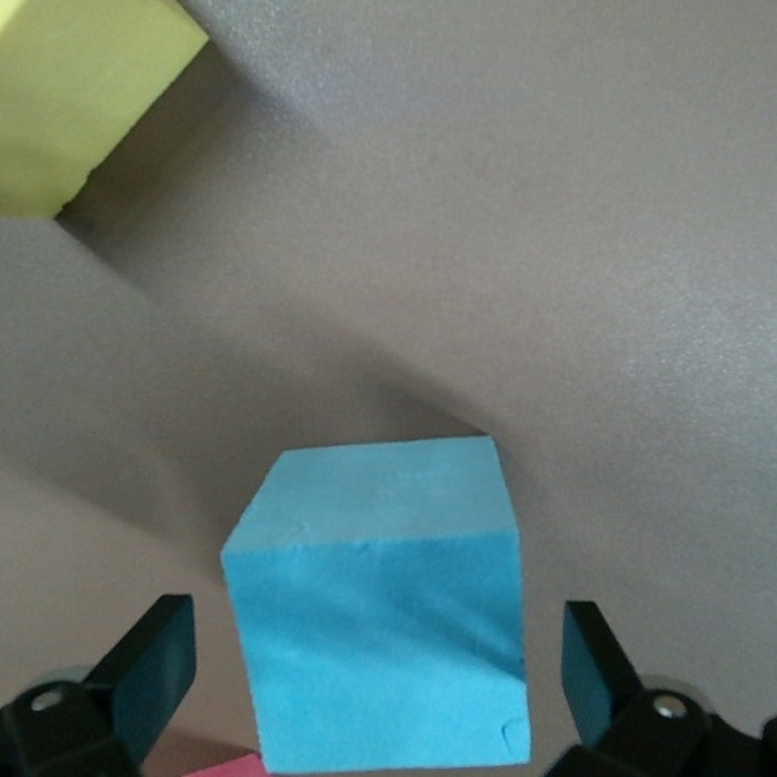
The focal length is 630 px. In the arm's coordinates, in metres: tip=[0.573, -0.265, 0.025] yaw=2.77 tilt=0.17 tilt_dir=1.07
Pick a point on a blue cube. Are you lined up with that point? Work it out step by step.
Blue cube: pixel (382, 624)
Spot straight below the gripper: (380, 632)
Gap right in the image ≈ 0.004 m
Gap up in the image ≈ 0.023 m
Image right, in the arm's axes = (cos(yaw), sin(yaw)) = (cos(2.77), sin(2.77)) = (-0.932, 0.363)
Image up, in the arm's axes = (-sin(yaw), cos(yaw)) = (-0.363, -0.932)
Move = gap right × image right + gap up × image up = 0.004 × (-0.932, 0.363) + 0.023 × (-0.363, -0.932) = (-0.012, -0.020) m
Target = tip + move = (0.573, -0.265) + (-0.012, -0.020) = (0.561, -0.285) m
Length of the move = √((-0.012)² + (-0.020)²) = 0.023 m
Lined up (within 0.02 m)? 0.023 ≥ 0.02, so no
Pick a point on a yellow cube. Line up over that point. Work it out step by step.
Yellow cube: pixel (12, 96)
Spot straight below the gripper: (380, 632)
Gap right in the image ≈ -0.062 m
Gap up in the image ≈ 0.128 m
Image right, in the arm's axes = (cos(yaw), sin(yaw)) = (cos(2.77), sin(2.77)) = (-0.932, 0.363)
Image up, in the arm's axes = (-sin(yaw), cos(yaw)) = (-0.363, -0.932)
Move = gap right × image right + gap up × image up = -0.062 × (-0.932, 0.363) + 0.128 × (-0.363, -0.932) = (0.011, -0.142) m
Target = tip + move = (0.573, -0.265) + (0.011, -0.142) = (0.584, -0.407) m
Length of the move = √(0.011² + (-0.142)²) = 0.142 m
Lined up to begin with (within 0.02 m)? 0.142 ≥ 0.02, so no
